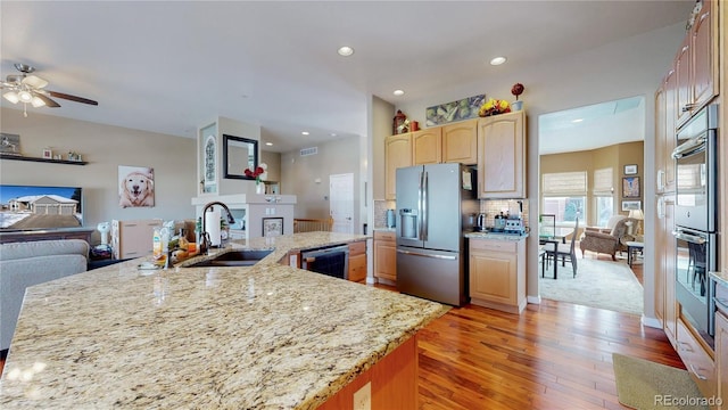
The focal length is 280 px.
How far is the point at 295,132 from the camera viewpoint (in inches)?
250

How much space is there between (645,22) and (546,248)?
10.3 feet

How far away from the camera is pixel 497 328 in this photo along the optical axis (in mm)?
2684

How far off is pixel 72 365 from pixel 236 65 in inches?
134

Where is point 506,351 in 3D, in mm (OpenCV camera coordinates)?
(1158, 1186, 2279)

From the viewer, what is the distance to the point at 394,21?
245cm

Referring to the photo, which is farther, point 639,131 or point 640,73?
point 639,131

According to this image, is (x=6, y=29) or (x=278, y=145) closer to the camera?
(x=6, y=29)

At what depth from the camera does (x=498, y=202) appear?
3596 millimetres

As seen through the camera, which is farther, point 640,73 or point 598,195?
point 598,195

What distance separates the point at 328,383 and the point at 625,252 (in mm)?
7748

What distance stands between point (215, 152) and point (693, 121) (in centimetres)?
591

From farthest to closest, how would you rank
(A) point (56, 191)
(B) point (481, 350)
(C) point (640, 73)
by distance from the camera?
(A) point (56, 191)
(C) point (640, 73)
(B) point (481, 350)

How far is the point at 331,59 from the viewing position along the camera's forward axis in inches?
122

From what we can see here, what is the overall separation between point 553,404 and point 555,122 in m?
4.74

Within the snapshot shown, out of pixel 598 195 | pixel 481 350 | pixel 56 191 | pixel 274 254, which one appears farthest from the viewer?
pixel 598 195

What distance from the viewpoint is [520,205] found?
3387 millimetres

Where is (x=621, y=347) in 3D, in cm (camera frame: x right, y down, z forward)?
(212, 118, 232)

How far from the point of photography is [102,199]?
5539 millimetres

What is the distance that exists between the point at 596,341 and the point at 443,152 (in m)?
2.46

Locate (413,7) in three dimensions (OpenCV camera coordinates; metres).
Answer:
(0.40, -1.60, 2.28)

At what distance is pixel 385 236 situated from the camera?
4.09 metres

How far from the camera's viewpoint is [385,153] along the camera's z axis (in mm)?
4242
